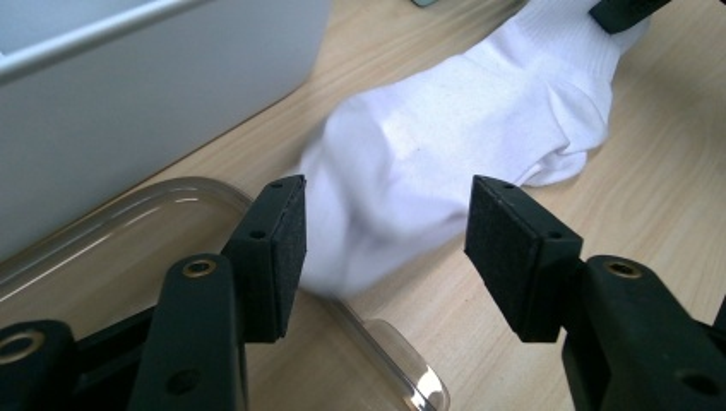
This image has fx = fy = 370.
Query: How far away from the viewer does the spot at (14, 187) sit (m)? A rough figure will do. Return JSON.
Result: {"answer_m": 0.10}
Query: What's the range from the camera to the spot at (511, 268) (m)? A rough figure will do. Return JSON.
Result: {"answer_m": 0.09}
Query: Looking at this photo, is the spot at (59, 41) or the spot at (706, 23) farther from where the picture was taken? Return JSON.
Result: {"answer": "spot at (706, 23)"}
